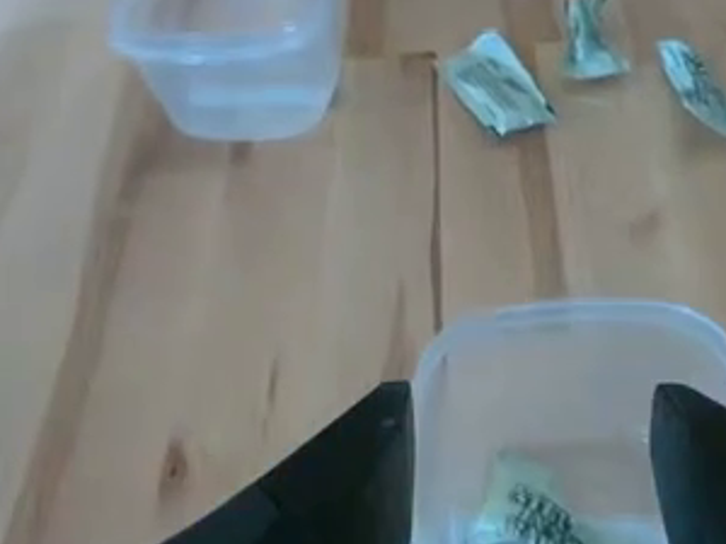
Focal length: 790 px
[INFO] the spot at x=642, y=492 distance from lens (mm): 217
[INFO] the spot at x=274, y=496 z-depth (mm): 73
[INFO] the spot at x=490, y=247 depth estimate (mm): 284
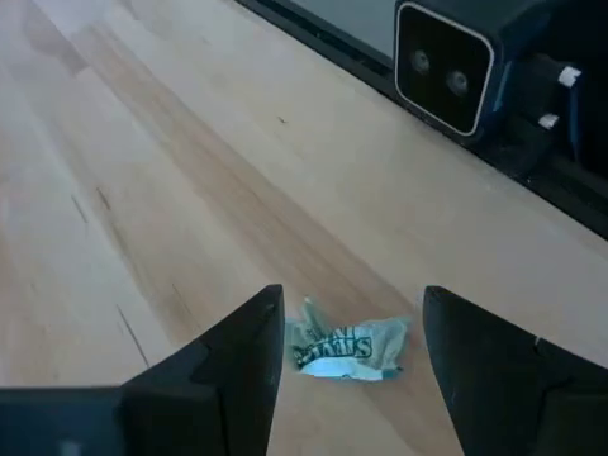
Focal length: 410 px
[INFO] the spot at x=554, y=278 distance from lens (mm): 137
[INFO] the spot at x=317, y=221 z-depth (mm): 171
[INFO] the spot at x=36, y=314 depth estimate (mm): 181
